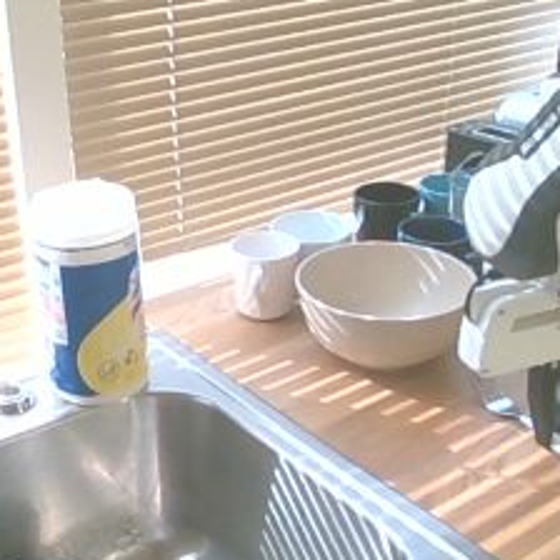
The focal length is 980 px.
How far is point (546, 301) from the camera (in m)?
0.83
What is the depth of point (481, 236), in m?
0.71
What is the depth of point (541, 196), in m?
0.65
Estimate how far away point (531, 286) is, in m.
0.83
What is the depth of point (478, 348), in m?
0.83
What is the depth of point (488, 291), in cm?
82.6
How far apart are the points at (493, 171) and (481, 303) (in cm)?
16.5
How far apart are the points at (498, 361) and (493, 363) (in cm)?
0.5
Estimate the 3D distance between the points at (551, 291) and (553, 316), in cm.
2.7
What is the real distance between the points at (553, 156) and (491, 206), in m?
0.07
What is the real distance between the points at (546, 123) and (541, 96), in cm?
16.5
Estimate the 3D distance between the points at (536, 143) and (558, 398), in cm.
33.2
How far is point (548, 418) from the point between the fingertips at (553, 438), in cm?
3.9
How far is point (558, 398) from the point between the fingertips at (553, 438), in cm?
5.4
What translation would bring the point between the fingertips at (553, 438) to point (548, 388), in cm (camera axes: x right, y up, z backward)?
-2.1, 5.2, 4.0
